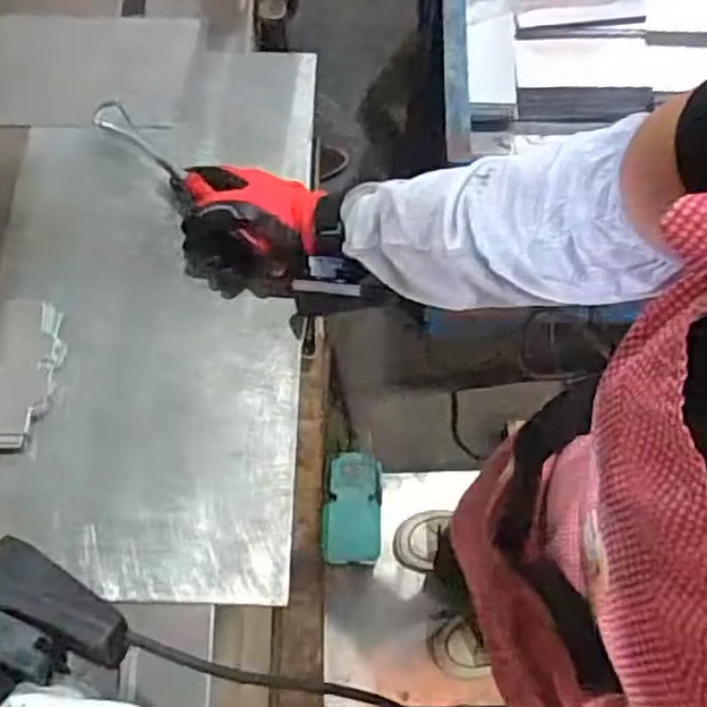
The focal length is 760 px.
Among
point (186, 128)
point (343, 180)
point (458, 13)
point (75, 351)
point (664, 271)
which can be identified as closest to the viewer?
point (664, 271)

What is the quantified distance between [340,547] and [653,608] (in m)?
1.09

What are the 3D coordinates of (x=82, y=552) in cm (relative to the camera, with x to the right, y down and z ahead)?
(-19.8, 14.5, 55.9)

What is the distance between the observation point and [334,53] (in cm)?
202.0

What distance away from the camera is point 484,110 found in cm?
149.6

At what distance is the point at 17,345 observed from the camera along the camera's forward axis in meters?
0.61

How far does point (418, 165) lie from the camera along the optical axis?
2007mm

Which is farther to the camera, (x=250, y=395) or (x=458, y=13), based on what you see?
(x=458, y=13)

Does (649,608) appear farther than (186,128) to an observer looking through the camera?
No

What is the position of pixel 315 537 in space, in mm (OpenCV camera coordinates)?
(-64, 310, 1284)

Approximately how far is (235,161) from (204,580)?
1.188 ft

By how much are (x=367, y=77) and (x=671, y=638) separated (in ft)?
6.64

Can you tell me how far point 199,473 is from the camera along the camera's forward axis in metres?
0.59

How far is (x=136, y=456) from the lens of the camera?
58.8 cm

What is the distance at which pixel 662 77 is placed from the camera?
1523 millimetres

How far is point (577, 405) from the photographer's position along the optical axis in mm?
510

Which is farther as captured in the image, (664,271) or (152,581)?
(152,581)

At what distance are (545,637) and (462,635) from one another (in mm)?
843

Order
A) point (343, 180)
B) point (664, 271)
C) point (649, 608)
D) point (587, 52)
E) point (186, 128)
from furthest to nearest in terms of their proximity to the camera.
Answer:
point (343, 180)
point (587, 52)
point (186, 128)
point (664, 271)
point (649, 608)

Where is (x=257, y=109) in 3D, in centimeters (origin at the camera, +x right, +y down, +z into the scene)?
(-8.9, -22.7, 70.3)

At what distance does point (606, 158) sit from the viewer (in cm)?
36.6

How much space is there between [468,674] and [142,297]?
944 mm
